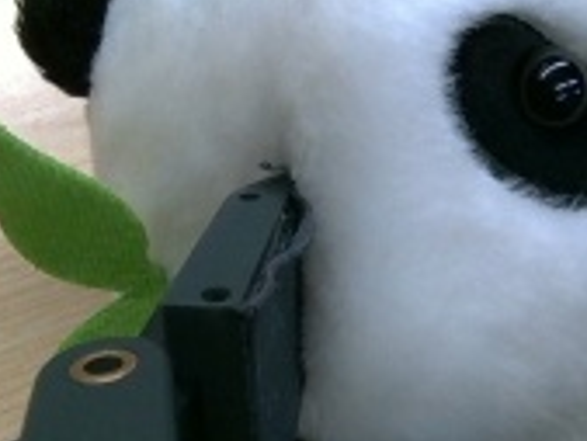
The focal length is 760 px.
Q1. Point (477, 57) is less than 4cm from camera, true? Answer yes or no.
A1. no

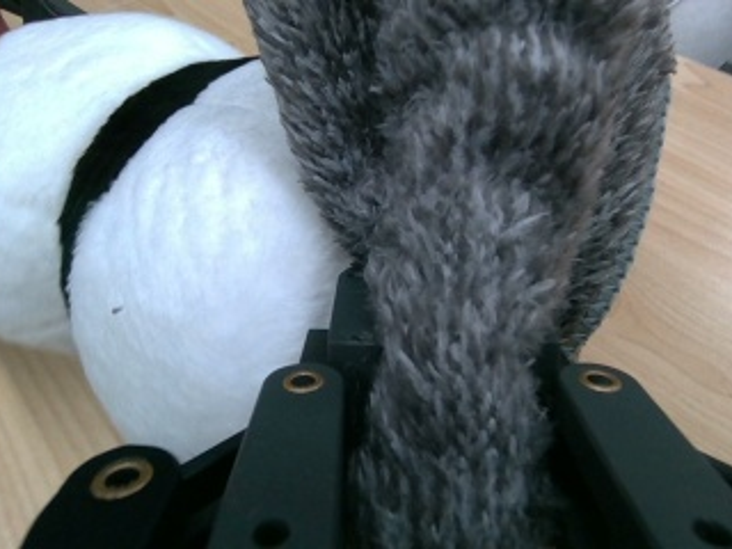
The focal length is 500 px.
Q2. Point (307, 369) is less than 16cm from camera, true? Answer yes or no.
A2. yes

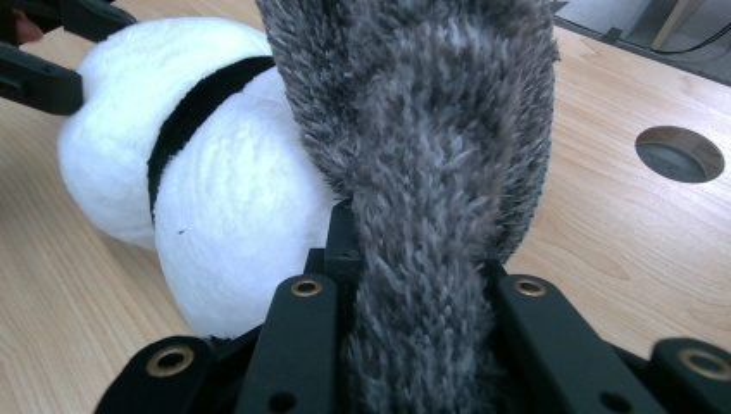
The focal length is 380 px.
Q3. Point (61, 185) is less than 50cm from camera, true? Answer yes or no.
A3. yes

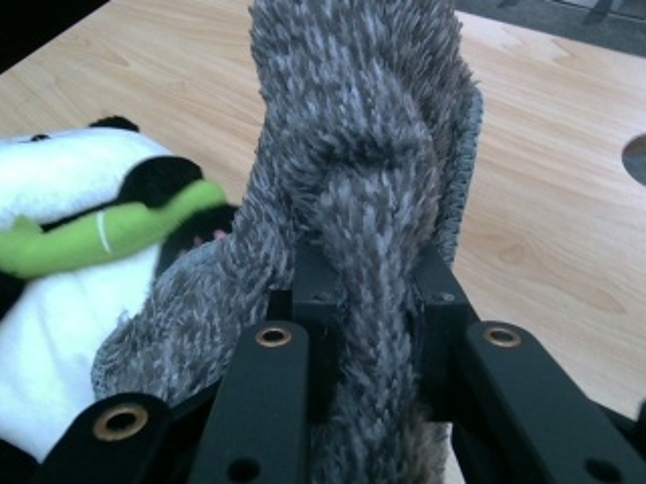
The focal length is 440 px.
Q4. Point (406, 285) is less than 6cm from camera, true? Answer yes or no.
A4. no

